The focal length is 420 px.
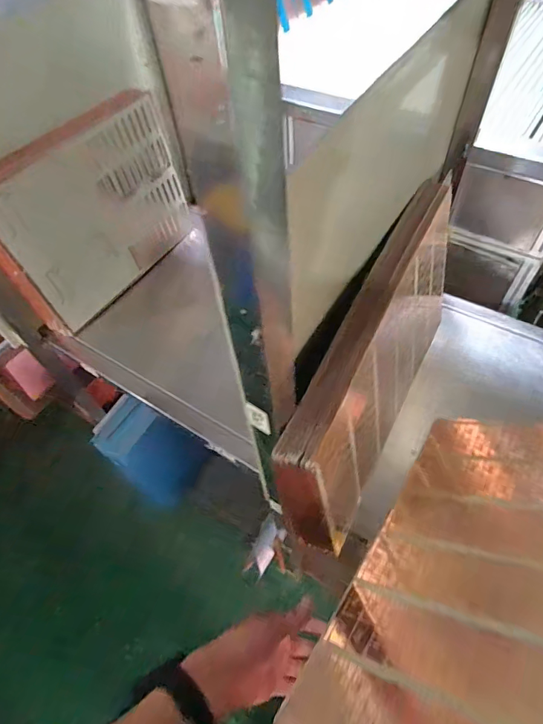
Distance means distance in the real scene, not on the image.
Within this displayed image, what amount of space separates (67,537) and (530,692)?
4.173 ft

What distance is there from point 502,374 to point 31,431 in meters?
1.68

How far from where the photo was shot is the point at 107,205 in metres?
0.89

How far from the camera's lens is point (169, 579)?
1.32 m

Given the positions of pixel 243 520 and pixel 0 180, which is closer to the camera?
pixel 0 180

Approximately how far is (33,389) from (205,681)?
142.0 centimetres

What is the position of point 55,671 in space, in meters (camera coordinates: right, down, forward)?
(-0.613, 0.880, 1.181)

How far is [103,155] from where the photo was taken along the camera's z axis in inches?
32.80

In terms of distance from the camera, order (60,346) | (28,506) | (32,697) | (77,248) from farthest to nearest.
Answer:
1. (28,506)
2. (32,697)
3. (60,346)
4. (77,248)

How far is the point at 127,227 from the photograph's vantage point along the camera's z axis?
3.132 feet

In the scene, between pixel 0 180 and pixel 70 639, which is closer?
pixel 0 180

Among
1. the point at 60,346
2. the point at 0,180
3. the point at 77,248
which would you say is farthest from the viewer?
the point at 60,346

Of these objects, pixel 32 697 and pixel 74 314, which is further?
pixel 32 697

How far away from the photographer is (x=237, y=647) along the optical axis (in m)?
0.48

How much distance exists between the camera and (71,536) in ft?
4.41

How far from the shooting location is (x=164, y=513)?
1328 millimetres

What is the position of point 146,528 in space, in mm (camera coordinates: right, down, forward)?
(-400, 534, 1330)

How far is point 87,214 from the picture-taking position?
0.86 metres

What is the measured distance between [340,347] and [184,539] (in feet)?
3.63

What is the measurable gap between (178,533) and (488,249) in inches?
46.75

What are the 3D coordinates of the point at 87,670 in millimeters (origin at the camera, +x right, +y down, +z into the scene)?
(-529, 890, 1197)

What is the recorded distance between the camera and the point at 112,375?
1.08 m

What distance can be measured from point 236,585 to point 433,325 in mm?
1033
